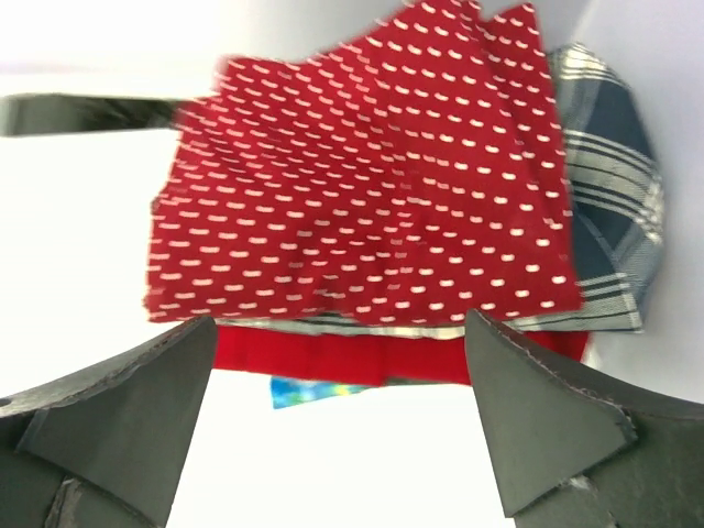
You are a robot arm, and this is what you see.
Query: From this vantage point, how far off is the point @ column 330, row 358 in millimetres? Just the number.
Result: 302
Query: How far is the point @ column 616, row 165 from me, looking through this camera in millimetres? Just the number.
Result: 233
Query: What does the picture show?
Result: A red cloth with small white marks lies on top of other fabrics on a white surface, with two dark gripper fingers in front.
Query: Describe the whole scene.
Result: Several pieces of fabric are piled on a bright white surface, with a red one patterned with white marks on top. A dark blue and white plaid cloth, a plain red one and a bit of something blue show from beneath it. Two dark gripper fingers reach in from the lower corners, and a blurry dark object is at the left.
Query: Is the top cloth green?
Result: No, it's red.
